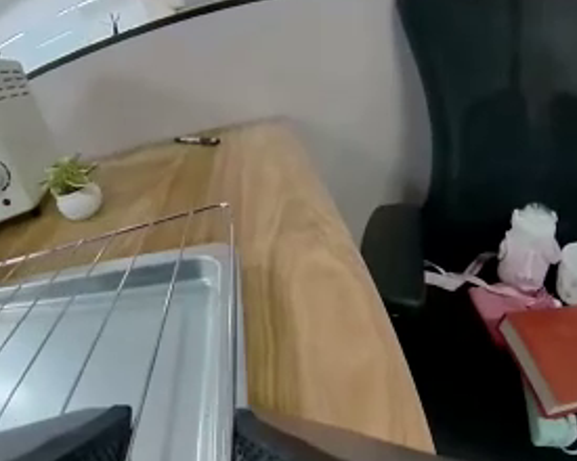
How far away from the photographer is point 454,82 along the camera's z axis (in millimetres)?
577

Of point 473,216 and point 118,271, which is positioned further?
point 473,216

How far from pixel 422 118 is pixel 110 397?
29.97 inches

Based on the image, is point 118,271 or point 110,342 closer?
point 110,342

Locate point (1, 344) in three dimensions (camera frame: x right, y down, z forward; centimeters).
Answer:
(-21.1, 8.7, 16.1)

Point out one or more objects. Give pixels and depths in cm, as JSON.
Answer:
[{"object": "rack", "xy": [141, 223], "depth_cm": 32.5}, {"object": "tray", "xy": [61, 344], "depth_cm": 16.4}]

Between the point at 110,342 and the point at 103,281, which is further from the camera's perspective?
the point at 103,281

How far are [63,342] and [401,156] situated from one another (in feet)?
2.43

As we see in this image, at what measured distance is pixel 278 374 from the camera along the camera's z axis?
0.16 meters

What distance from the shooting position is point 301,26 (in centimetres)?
57.7

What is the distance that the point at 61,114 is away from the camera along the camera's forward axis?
22.52 inches

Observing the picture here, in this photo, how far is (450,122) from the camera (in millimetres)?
605

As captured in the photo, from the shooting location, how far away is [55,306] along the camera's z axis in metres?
0.21

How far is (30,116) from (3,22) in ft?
17.60

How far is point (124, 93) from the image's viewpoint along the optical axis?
1.913 ft

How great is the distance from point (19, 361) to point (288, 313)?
0.620 ft

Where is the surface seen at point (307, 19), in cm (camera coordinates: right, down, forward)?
(5.7, -40.3, 57.2)

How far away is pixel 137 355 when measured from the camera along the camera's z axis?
15.9 centimetres
